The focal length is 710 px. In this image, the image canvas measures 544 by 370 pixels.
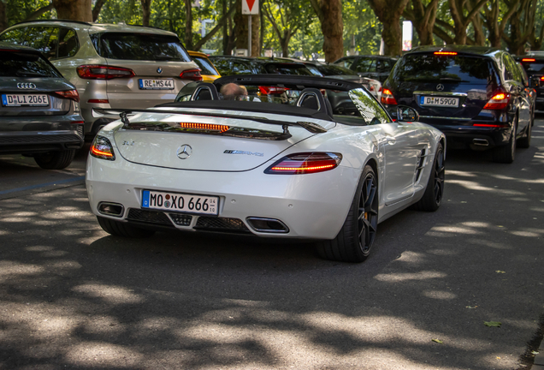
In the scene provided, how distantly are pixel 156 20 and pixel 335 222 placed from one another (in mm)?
42809

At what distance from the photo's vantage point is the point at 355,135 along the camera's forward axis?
16.5 feet

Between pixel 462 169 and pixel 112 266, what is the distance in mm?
7078

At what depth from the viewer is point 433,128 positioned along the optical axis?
7.21 m

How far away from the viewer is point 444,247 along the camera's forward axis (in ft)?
18.9

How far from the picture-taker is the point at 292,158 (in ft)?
14.6

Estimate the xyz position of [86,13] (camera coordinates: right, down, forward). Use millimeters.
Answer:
(-4007, -3711, 15383)

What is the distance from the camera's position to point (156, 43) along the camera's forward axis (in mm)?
10336

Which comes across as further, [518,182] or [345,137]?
[518,182]

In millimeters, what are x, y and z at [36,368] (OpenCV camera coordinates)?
(-1029, 801, 3105)

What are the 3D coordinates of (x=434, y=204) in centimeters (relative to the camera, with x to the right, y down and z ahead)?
(165, 19, 718)

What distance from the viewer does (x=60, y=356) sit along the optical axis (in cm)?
324

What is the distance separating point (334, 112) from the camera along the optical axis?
586cm

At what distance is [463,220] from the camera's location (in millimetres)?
6887

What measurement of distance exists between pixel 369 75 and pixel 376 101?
659 inches

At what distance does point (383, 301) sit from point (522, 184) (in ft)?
18.6

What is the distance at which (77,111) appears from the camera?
27.9 feet

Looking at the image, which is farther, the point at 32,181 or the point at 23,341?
the point at 32,181

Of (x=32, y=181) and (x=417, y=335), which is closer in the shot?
(x=417, y=335)

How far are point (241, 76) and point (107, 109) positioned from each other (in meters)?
3.94

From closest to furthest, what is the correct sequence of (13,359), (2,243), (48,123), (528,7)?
(13,359)
(2,243)
(48,123)
(528,7)

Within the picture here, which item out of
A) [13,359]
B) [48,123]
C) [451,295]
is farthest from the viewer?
[48,123]

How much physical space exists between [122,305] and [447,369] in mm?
1793
